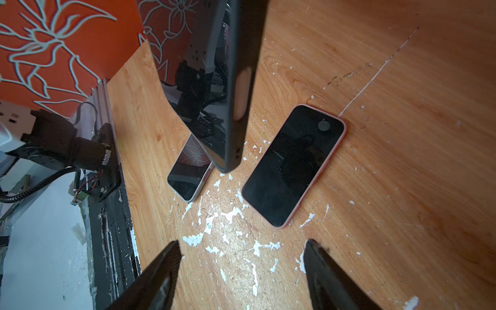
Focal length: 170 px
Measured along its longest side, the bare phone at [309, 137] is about 14.9 centimetres.
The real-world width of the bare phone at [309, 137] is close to 7.2 centimetres.
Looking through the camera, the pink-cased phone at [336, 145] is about 20.8 centimetres away.
